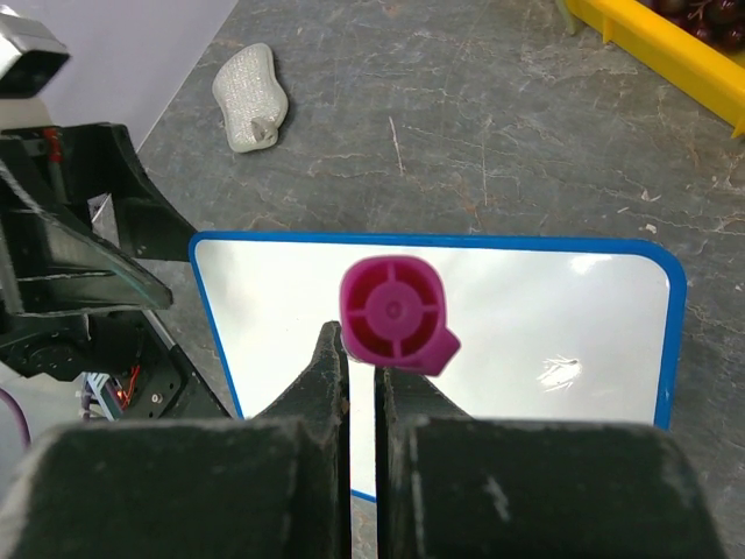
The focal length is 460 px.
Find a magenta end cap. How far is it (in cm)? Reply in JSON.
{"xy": [394, 313], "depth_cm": 8.2}
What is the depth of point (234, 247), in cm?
30.1
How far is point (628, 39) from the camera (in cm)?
33.8
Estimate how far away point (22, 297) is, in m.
0.257
